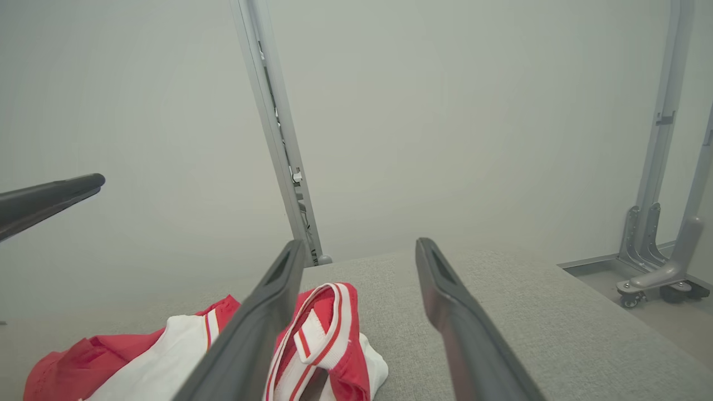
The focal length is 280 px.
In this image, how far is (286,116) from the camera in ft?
2.195

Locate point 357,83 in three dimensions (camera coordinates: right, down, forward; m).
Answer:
(0.000, -0.334, 0.653)

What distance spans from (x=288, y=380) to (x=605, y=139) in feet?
3.158

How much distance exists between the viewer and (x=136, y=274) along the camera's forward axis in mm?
754

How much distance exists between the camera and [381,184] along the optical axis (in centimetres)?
73.7

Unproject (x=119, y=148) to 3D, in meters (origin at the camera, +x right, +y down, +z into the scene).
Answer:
(-0.579, -0.180, 0.645)

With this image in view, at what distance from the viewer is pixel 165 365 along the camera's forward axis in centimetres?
28.0

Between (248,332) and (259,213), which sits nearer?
(248,332)

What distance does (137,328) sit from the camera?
0.381 metres

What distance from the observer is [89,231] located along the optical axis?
0.703m

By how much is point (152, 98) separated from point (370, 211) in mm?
591

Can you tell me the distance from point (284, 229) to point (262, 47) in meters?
0.442

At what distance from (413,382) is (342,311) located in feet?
0.337

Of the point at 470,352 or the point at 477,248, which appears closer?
the point at 470,352

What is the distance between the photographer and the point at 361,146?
70.3 cm

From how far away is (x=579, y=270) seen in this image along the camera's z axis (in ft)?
2.857

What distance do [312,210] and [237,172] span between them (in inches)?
8.38

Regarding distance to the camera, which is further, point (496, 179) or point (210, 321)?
point (496, 179)

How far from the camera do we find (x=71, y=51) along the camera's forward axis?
56.7 cm

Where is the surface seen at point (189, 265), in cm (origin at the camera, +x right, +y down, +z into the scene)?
(-47.2, 12.0, 75.8)

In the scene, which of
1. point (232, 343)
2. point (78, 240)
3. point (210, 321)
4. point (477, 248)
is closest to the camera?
point (232, 343)

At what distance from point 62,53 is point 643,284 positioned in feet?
5.020

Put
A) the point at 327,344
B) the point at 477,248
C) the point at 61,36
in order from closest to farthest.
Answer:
the point at 327,344 < the point at 477,248 < the point at 61,36
